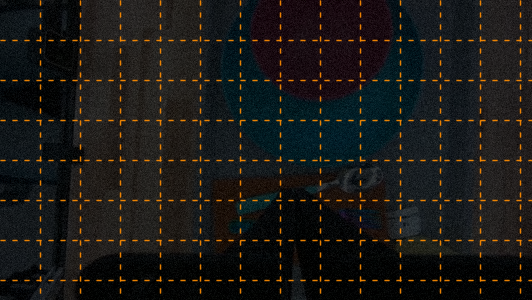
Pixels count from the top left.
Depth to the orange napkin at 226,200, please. 372 mm
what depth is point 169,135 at 386 mm
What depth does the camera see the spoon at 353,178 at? 350 mm
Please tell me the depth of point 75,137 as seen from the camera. 395 mm
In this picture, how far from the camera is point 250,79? 367 mm
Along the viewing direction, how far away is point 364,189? 352 mm
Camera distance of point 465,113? 344 mm
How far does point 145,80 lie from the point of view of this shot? 388 mm
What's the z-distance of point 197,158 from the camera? 361 mm
